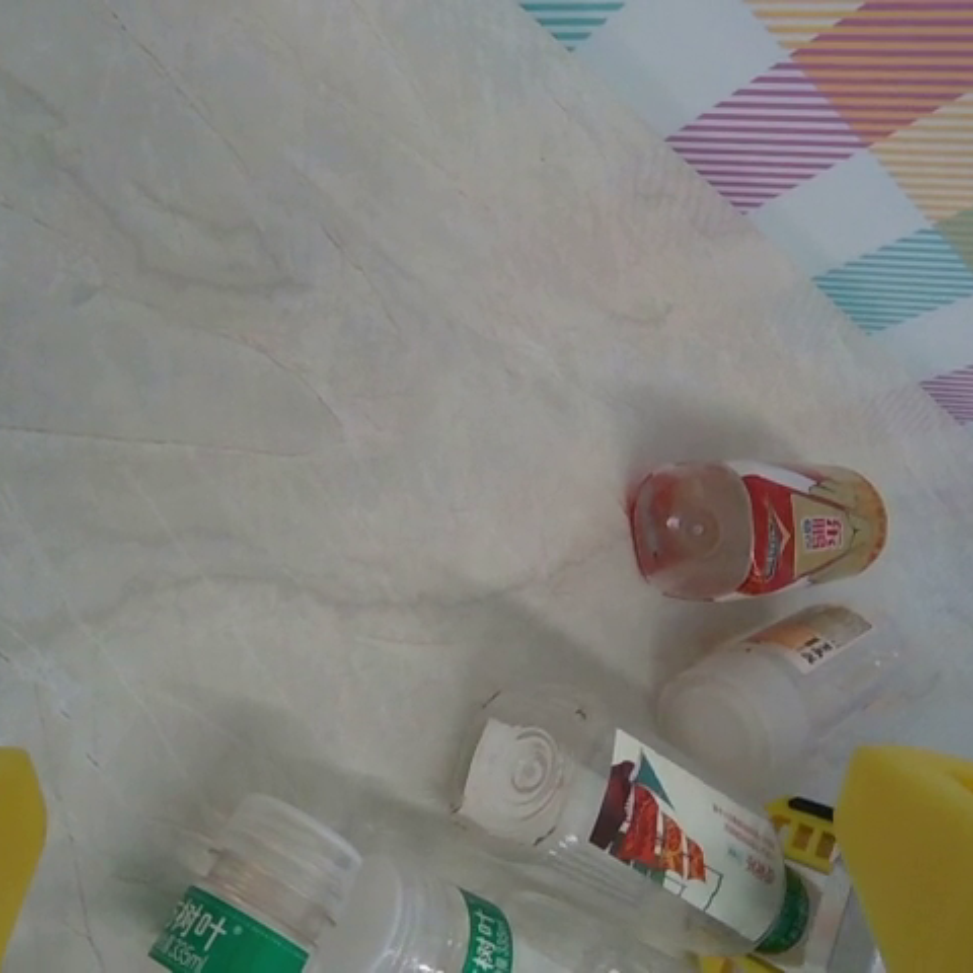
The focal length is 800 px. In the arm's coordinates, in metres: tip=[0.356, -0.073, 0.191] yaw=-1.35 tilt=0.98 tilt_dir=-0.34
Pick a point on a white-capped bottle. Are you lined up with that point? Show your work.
White-capped bottle: pixel (252, 917)
Where the gripper would land, going straight down: (52, 771)
Offset right in the picture: about 0.041 m
Offset up in the picture: about -0.035 m
Picture right, in the arm's axes = (cos(yaw), sin(yaw)) = (cos(-1.35), sin(-1.35)) = (0.219, -0.976)
Picture up, in the arm's axes = (-sin(yaw), cos(yaw)) = (0.976, 0.219)
Move = offset right * picture right + offset up * picture up = 0.041 * (0.219, -0.976) + (-0.035) * (0.976, 0.219) = (-0.025, -0.048) m
Target = tip + move = (0.356, -0.073) + (-0.025, -0.048) = (0.331, -0.121) m
Length of the move = sqrt((-0.025)^2 + (-0.048)^2) = 0.054 m
Lined up (within 0.02 m)? 0.054 >= 0.02, so no
